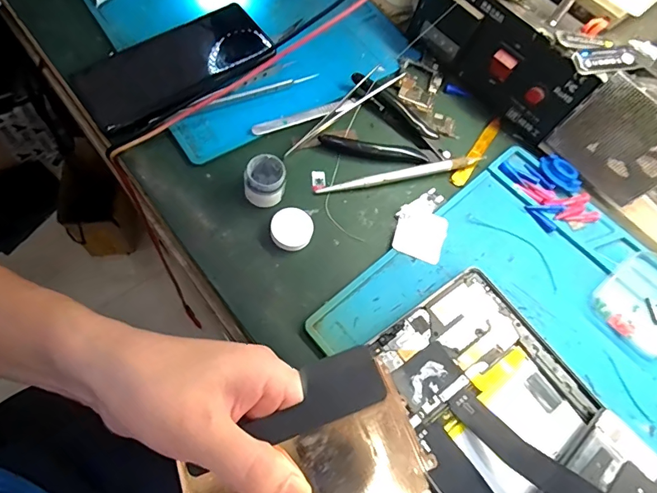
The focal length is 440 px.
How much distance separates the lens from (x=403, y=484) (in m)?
0.215

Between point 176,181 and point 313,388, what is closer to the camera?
point 313,388

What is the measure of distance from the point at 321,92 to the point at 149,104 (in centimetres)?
15.0

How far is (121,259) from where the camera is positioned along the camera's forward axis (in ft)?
3.449

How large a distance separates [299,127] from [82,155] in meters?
0.827

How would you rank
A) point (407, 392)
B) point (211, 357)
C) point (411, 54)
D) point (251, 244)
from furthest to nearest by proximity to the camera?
point (411, 54)
point (251, 244)
point (407, 392)
point (211, 357)

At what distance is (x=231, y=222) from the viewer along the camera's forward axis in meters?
0.326

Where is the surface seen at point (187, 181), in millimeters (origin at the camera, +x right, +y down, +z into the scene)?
(-114, -52, 336)

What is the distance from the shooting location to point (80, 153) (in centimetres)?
97.0

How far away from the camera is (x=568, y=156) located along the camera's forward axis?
15.32 inches

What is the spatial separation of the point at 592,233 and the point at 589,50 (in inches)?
5.38

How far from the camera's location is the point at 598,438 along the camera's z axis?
0.290m

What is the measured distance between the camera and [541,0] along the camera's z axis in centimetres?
34.4

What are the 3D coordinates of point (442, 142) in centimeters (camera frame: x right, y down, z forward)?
(9.6, -9.0, 38.3)

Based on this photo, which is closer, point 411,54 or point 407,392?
point 407,392

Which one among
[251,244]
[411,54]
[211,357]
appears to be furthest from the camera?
[411,54]

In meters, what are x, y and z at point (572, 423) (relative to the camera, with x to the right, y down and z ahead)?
(0.150, 0.110, 0.297)

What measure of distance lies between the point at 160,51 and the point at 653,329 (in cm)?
44.2

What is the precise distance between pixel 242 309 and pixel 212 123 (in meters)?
0.160

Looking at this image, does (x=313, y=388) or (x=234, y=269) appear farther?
(x=234, y=269)

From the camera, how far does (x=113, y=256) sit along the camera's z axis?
1043mm

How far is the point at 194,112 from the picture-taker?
13.73 inches

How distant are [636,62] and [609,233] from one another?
0.126 metres
